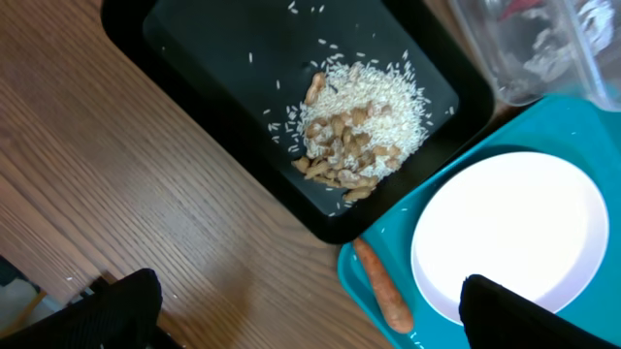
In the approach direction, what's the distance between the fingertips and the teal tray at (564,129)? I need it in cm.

The teal tray at (564,129) is 20.9 cm ahead.

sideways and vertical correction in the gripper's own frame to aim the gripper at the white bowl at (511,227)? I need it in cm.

The gripper should go 20.1 cm right and 11.2 cm down.

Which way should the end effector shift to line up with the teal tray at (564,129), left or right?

Right, that's it.

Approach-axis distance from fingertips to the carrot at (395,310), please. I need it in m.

Around 0.147 m forward.

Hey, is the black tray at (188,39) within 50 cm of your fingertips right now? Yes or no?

Yes.

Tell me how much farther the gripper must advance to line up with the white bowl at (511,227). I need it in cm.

18.8 cm more.

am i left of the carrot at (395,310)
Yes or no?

Yes.

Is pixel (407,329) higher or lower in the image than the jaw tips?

Pixel (407,329) is lower in the image.

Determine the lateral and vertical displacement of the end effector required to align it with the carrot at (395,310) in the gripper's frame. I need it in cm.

The in-plane displacement from the gripper axis to the carrot at (395,310) amounts to 8.3 cm right and 18.3 cm down.

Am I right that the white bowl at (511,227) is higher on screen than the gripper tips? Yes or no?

Yes.

